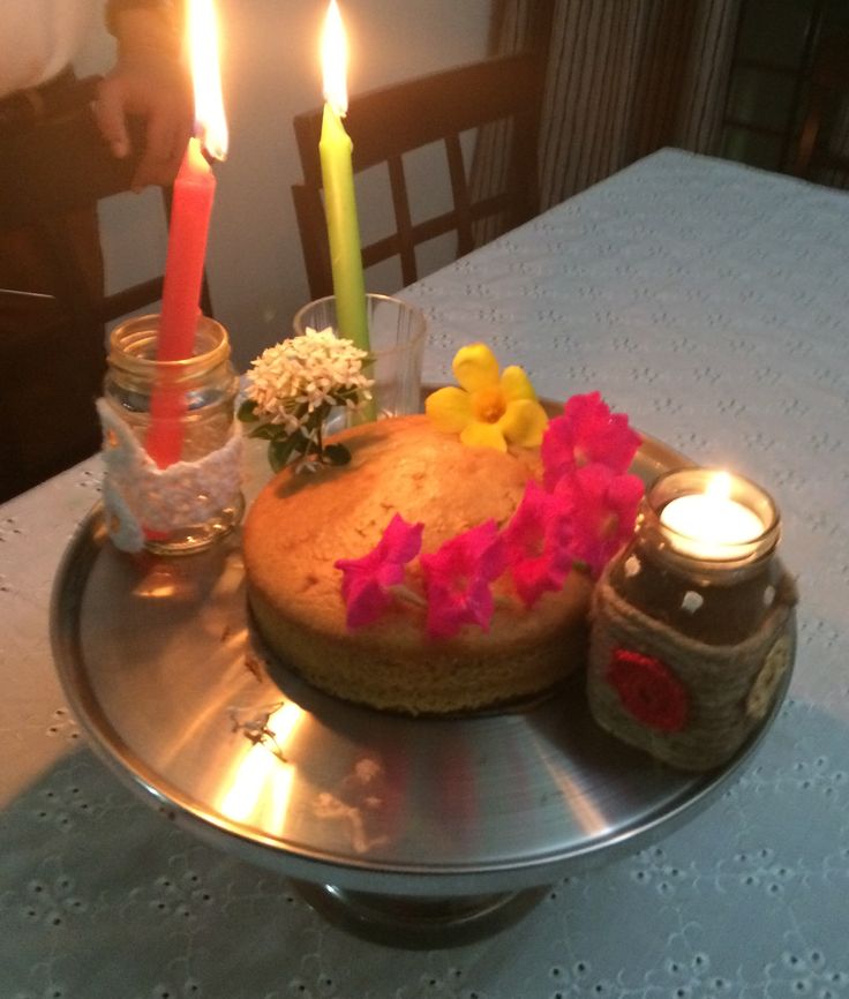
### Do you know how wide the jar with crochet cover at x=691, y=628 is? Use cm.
7.7 cm

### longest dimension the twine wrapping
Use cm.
7.3 cm

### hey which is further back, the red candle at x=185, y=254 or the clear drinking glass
the clear drinking glass

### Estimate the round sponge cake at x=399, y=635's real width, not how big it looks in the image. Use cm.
14.4 cm

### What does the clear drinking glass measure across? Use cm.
7.7 cm

